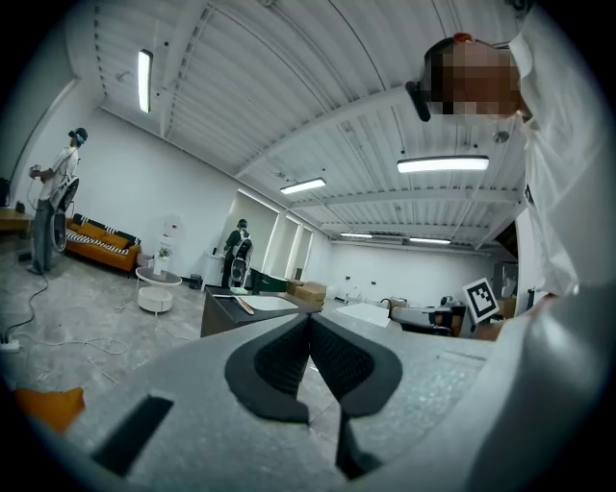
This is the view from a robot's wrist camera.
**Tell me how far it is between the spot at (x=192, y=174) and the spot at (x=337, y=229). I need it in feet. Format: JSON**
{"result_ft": 15}

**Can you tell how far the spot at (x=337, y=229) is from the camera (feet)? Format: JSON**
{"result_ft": 17}

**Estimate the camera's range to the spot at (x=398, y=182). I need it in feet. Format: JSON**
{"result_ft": 8}

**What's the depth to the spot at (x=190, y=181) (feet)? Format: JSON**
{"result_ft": 8}

